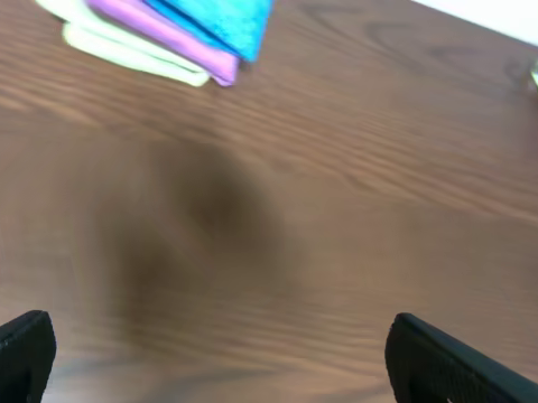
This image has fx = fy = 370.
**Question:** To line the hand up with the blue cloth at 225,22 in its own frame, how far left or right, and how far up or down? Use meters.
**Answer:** 0.008 m right; 0.074 m up.

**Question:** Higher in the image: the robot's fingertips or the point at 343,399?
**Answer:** The robot's fingertips.

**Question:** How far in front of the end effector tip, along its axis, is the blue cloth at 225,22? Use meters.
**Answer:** Roughly 0.274 m.

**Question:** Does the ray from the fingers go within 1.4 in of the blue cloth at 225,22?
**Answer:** Nope

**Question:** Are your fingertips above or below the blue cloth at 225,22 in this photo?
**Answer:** Below.

